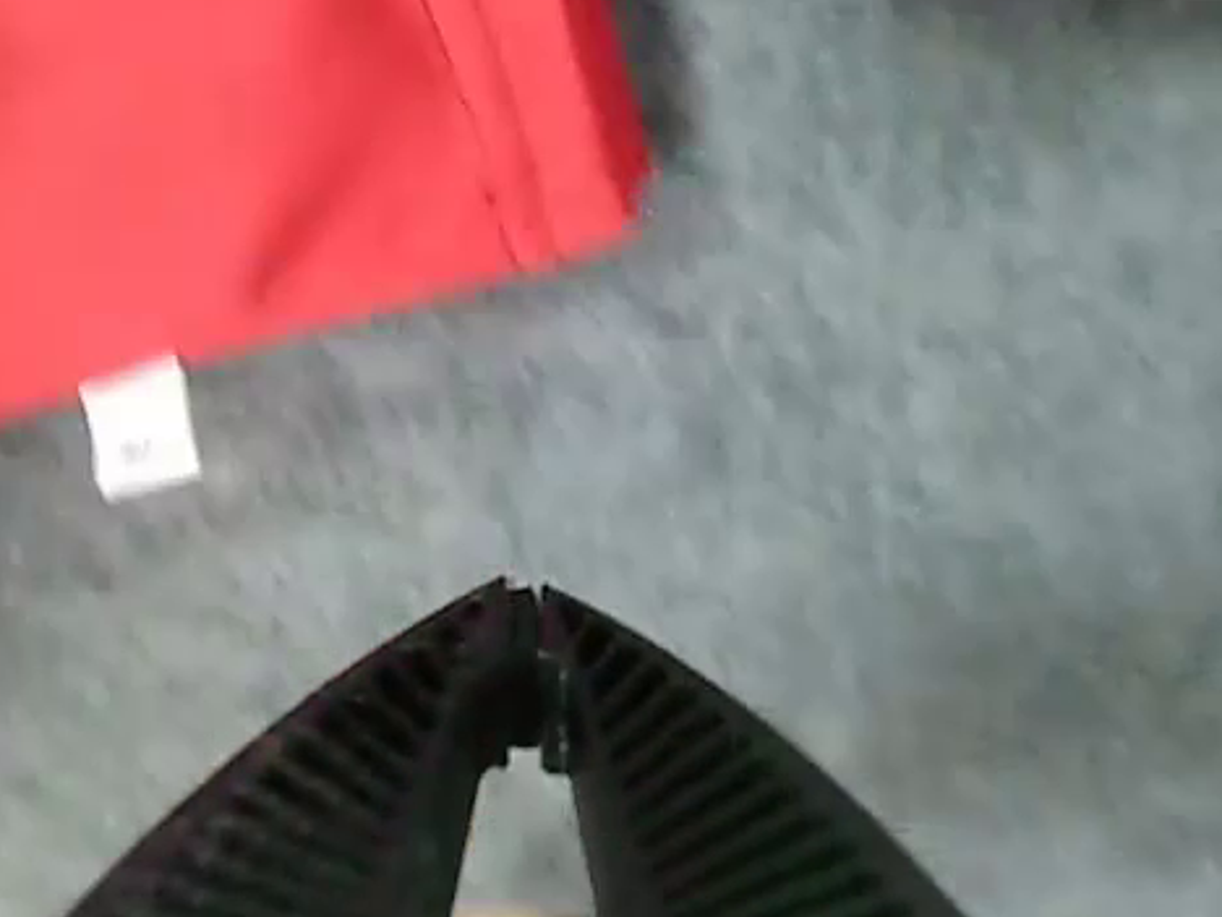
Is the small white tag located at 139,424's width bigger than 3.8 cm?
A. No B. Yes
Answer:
A
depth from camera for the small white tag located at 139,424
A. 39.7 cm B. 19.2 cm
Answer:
B
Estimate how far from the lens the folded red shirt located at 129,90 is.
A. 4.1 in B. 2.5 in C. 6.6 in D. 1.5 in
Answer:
C
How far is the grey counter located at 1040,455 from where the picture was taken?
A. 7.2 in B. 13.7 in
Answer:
A
